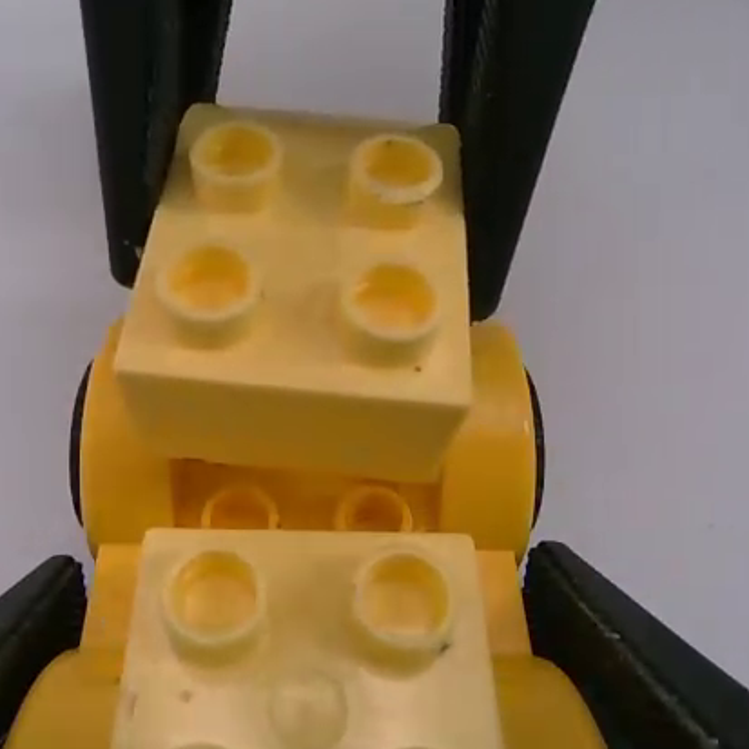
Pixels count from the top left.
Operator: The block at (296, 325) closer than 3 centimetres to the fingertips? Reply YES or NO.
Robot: NO.
